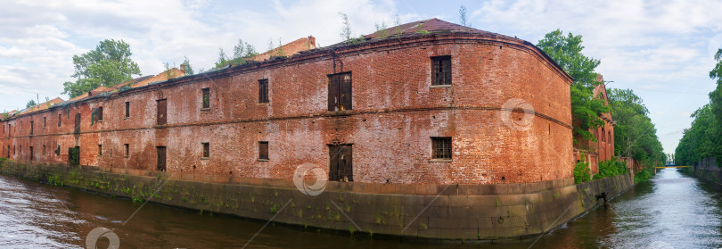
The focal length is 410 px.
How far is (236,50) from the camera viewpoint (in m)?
21.0

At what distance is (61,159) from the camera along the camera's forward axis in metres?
31.5

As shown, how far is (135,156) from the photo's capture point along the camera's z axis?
23844mm

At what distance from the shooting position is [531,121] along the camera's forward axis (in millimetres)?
14453

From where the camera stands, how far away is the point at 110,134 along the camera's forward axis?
26406mm

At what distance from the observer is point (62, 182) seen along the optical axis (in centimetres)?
2953

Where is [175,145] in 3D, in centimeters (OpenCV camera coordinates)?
(-974, 112, 2138)

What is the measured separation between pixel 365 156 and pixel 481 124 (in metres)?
4.18

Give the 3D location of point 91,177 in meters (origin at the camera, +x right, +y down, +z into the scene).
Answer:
(-17.52, 3.42, 26.52)

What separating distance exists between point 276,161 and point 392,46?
270 inches

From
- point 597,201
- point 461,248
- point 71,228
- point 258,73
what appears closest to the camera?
point 461,248

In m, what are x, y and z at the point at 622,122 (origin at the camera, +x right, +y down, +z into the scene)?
(29.38, -0.20, 45.81)

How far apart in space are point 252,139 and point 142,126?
31.8ft

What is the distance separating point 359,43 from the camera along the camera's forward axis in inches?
589

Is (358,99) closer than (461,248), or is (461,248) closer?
(461,248)

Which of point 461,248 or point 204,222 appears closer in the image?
point 461,248

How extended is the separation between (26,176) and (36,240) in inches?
1143

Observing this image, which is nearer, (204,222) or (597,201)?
(204,222)

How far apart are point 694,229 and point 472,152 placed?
962cm

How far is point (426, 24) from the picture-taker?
17.3 metres

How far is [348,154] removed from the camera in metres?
15.2

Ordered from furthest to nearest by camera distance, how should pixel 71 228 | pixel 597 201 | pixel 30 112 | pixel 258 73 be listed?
pixel 30 112
pixel 597 201
pixel 258 73
pixel 71 228

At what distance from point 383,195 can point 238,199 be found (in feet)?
23.3
